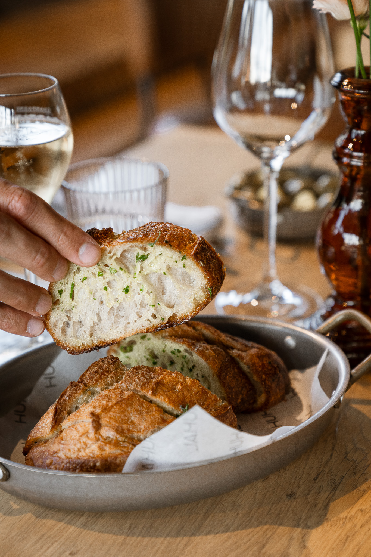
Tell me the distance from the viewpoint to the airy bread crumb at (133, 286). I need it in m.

0.512

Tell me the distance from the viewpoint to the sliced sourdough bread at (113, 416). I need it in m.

0.474

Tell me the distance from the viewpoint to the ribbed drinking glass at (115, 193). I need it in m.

0.663

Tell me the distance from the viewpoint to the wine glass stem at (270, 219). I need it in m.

0.704

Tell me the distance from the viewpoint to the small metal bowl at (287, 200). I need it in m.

0.802

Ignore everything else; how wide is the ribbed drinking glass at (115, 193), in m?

0.079

